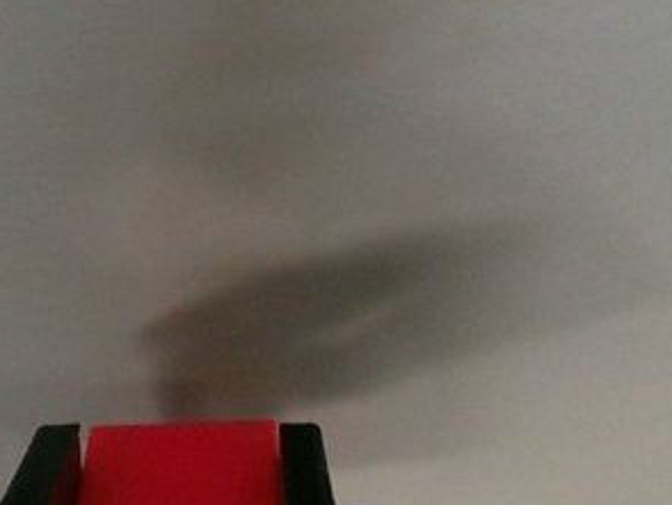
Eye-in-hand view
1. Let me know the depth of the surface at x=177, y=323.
Roughly 17.3cm.
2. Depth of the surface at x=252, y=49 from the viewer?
Somewhere near 13.6cm.
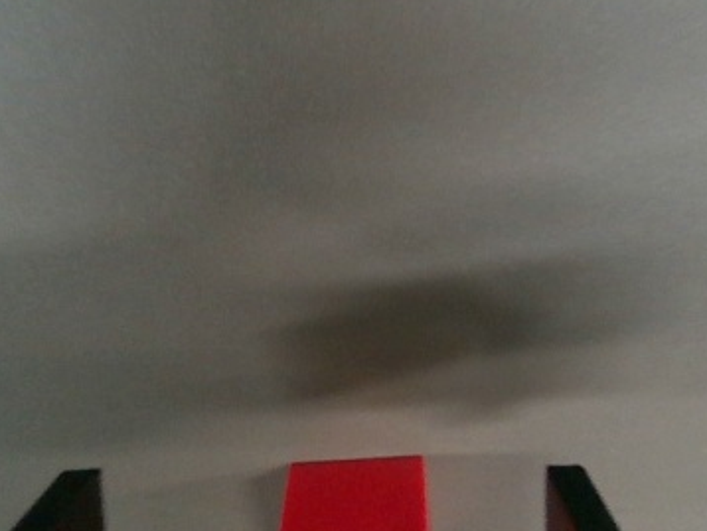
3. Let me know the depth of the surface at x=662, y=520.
Roughly 20.9cm.
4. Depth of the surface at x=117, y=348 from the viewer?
Somewhere near 18.7cm.
